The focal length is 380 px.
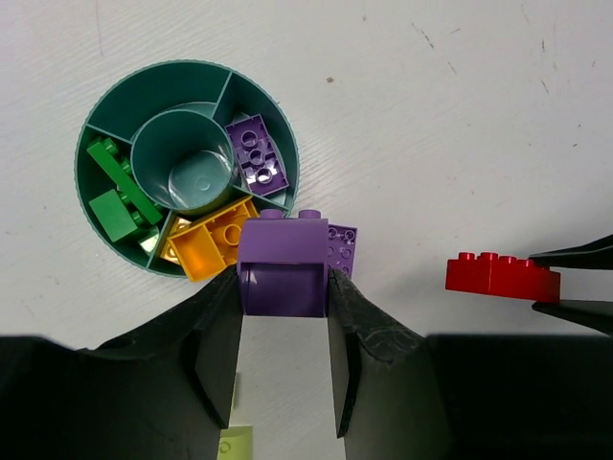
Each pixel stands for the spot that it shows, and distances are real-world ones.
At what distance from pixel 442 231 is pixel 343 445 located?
31.4 centimetres

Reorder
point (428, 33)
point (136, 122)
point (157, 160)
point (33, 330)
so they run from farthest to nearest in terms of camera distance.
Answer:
1. point (428, 33)
2. point (33, 330)
3. point (136, 122)
4. point (157, 160)

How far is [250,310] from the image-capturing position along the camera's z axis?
0.15 metres

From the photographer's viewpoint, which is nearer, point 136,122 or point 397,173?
point 136,122

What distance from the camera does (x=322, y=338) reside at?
0.35 metres

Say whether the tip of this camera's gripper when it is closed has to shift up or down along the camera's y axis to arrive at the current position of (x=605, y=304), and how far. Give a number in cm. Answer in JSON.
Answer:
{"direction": "down", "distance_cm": 2.4}

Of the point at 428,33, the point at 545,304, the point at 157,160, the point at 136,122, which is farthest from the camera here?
the point at 428,33

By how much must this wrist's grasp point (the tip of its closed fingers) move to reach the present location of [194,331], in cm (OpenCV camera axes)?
(-1.8, 0.5, -6.6)

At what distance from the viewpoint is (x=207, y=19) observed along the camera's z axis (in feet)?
1.16

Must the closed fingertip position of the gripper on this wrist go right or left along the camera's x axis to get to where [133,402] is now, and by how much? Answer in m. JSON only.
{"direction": "left", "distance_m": 0.019}

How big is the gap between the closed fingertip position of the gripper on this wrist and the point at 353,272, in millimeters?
218

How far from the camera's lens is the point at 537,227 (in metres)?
0.38

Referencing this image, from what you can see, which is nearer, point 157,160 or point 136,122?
point 157,160

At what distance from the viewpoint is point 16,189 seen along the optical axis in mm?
328

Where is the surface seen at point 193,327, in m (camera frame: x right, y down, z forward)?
(-0.024, 0.021, 0.086)

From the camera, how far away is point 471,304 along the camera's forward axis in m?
0.37

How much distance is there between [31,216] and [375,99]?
1.100 ft

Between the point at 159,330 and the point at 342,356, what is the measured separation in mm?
43

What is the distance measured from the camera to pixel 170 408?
6.4 cm

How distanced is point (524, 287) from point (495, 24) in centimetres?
31.0

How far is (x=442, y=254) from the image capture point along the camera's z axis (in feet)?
1.21

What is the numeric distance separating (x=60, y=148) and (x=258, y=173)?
19.0cm

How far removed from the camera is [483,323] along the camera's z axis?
1.220 ft

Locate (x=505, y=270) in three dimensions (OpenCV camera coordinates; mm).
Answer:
(116, 21, 211)

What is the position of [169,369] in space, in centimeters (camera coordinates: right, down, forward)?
(-2.2, 2.3, 6.4)

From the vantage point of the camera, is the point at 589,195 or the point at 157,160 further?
the point at 589,195

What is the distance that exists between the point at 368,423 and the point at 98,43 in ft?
1.30
